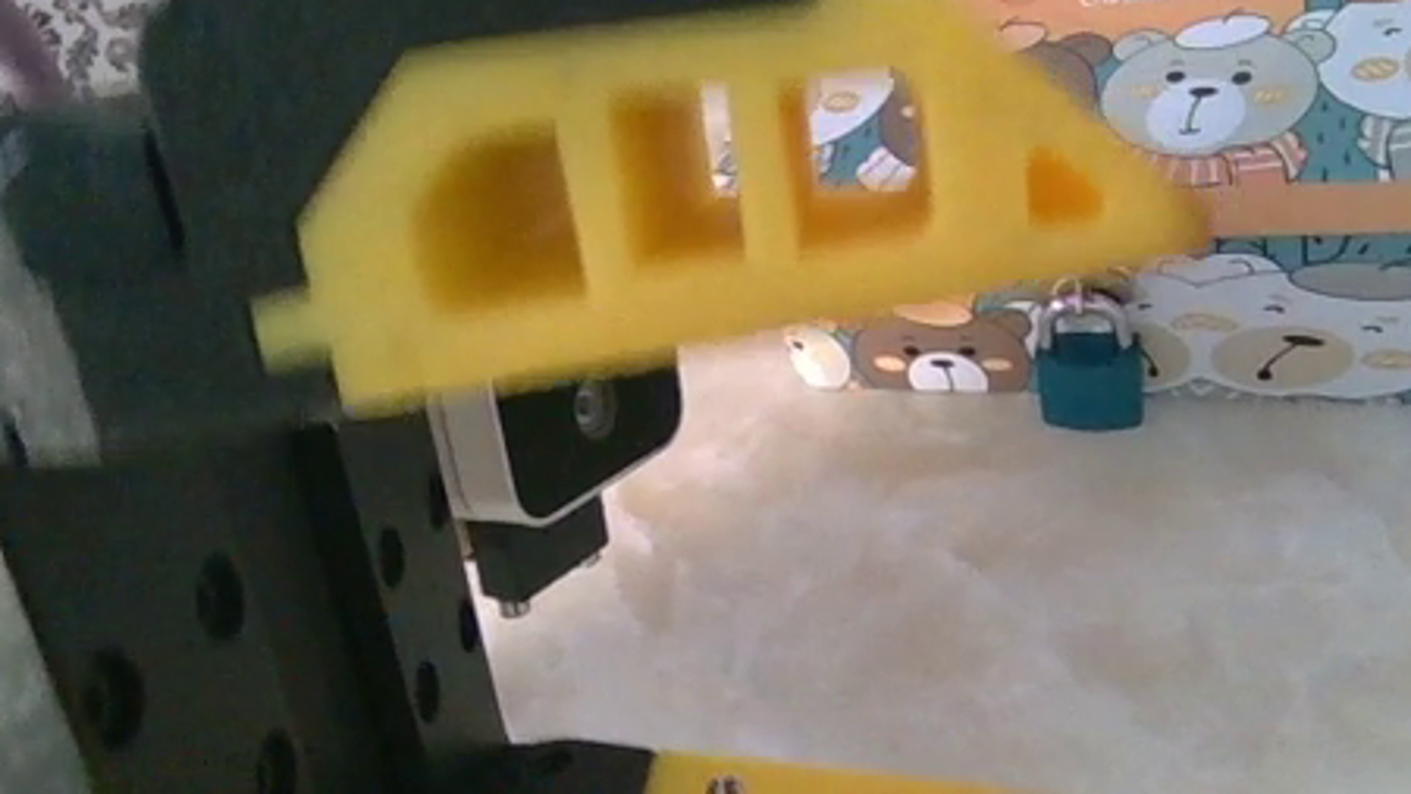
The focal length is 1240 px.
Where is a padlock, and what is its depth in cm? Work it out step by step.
Location: (1086, 353)
Endpoints: (1036, 357), (1139, 357)
Span in pixels = 1139 - 1036 = 103 px
Physical span ≈ 2.4 cm
Distance = focal length × physical span / span in pixels = 1240 × 2.4 / 103 = 28.9 cm
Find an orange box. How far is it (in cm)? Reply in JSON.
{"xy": [1293, 17], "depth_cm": 27.0}
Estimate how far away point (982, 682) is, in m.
0.279
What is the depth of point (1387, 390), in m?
0.284
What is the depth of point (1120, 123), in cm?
26.7
